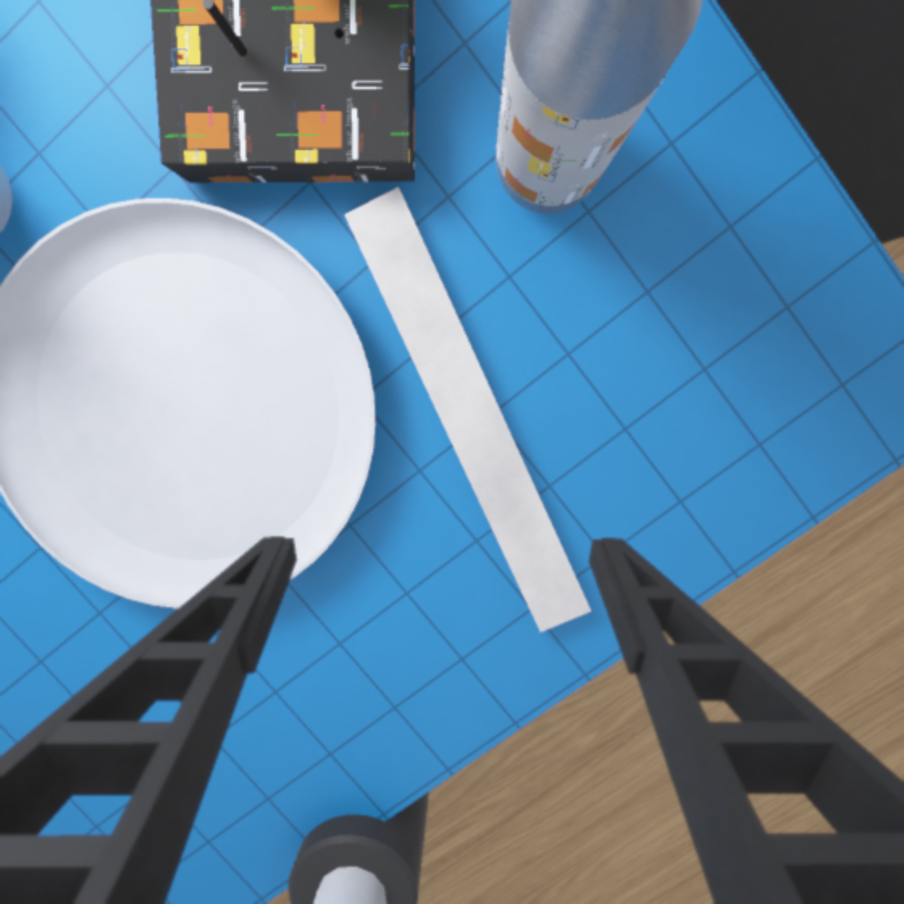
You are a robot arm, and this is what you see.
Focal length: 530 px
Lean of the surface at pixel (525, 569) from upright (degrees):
90
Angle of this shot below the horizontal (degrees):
81
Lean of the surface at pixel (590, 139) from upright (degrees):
0
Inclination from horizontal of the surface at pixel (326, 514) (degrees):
24
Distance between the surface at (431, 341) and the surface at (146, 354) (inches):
7.0
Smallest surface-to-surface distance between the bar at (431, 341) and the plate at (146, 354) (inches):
0.9
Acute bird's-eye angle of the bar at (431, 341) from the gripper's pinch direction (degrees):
64
